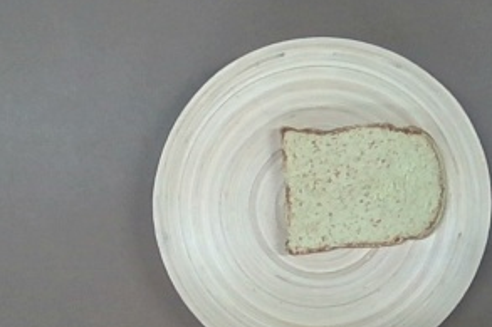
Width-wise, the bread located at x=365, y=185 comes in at 14.2 centimeters.
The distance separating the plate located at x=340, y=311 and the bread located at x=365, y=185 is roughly 12.1 centimeters.
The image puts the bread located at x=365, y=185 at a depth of 58.9 centimeters.
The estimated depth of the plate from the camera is 61.7 centimeters.
